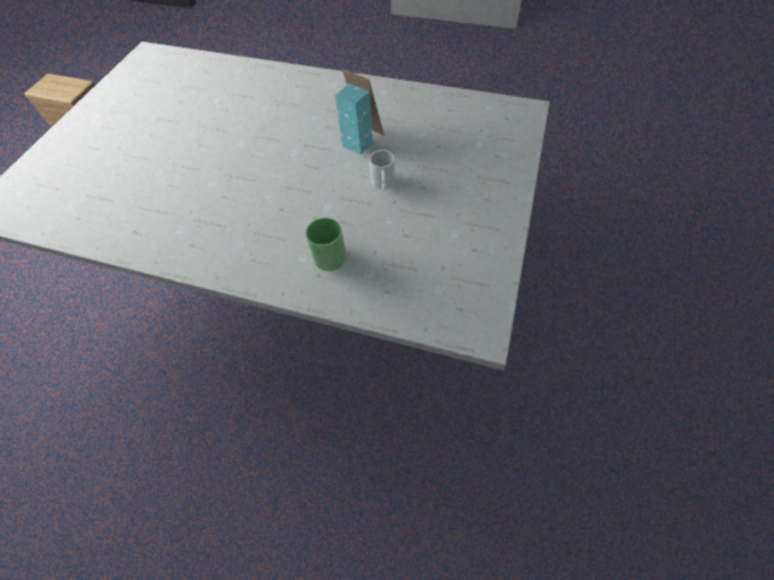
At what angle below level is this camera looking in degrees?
58°
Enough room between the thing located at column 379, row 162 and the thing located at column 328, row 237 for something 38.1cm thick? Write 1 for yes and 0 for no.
0
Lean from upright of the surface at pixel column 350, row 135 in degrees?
0°
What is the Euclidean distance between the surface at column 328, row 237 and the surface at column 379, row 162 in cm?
28.1cm
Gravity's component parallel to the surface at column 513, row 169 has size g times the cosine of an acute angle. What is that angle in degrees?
90°
